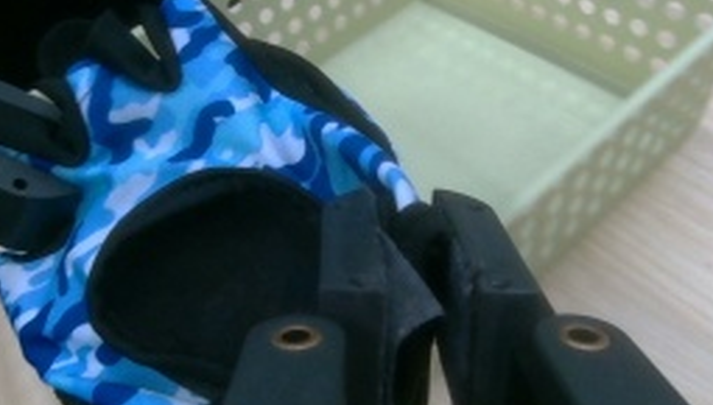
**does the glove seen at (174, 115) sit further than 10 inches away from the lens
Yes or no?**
No

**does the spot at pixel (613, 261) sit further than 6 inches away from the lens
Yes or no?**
Yes

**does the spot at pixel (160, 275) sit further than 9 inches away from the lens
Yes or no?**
No

